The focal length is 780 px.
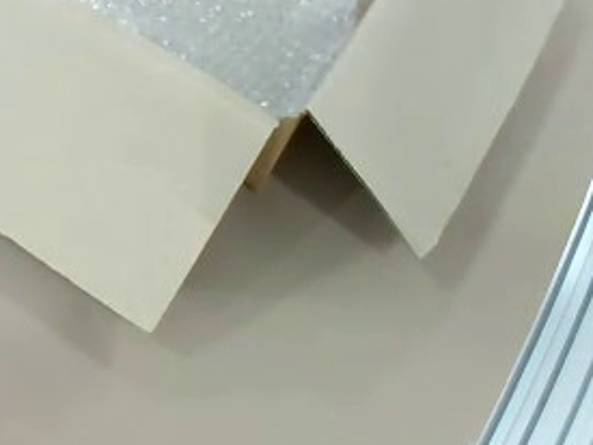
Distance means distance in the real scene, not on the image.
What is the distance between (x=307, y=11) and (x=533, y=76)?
0.535 ft

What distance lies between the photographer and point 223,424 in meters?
0.42

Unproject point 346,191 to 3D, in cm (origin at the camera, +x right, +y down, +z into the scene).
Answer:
(3.0, -1.9, 47.2)

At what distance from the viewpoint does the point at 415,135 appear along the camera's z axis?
41.1cm

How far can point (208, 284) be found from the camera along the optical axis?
1.445 ft

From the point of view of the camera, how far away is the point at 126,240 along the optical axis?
0.39 m

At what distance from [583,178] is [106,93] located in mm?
319

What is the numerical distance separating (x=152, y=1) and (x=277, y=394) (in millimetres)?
254

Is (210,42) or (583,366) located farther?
(583,366)

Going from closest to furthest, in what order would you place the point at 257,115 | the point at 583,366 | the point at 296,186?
the point at 257,115 → the point at 296,186 → the point at 583,366

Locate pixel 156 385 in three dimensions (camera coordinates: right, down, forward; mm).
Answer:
(-76, 90, 419)

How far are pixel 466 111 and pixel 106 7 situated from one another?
229mm

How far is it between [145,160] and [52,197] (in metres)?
0.06

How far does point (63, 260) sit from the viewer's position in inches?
15.53

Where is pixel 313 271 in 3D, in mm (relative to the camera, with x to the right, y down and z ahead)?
(10, 28, 454)

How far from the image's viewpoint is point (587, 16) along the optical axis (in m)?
0.55

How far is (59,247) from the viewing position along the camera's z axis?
1.291ft

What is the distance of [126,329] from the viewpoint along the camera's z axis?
425 mm

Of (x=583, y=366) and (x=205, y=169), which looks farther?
(x=583, y=366)

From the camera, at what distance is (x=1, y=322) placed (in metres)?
0.41

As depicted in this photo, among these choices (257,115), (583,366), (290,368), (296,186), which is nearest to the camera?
(257,115)

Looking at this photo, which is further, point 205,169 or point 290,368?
point 290,368

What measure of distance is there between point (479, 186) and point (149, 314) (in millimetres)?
226
